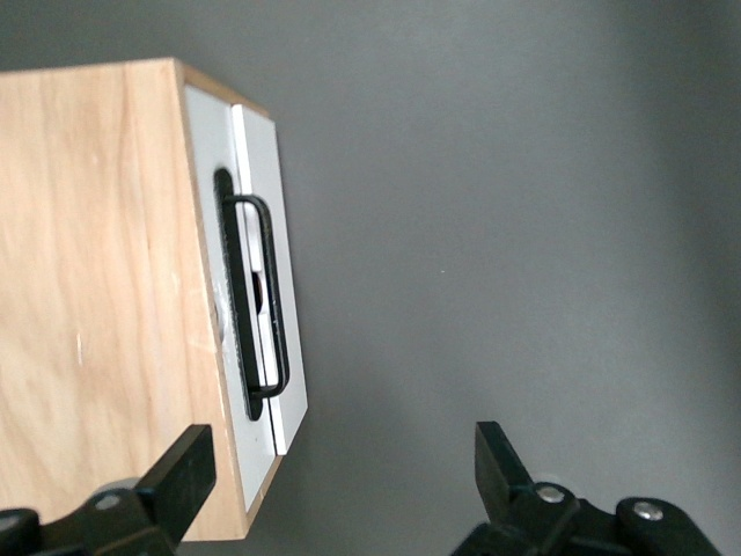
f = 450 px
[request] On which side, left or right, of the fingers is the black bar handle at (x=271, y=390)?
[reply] Confirmed: left.
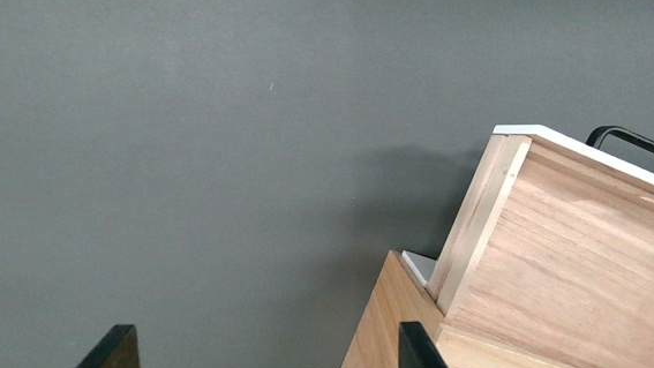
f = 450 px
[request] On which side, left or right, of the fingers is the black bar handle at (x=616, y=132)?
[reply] Confirmed: right.
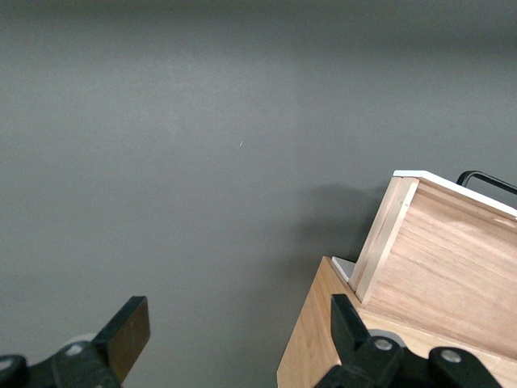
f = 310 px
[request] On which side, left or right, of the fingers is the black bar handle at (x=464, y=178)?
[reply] Confirmed: right.
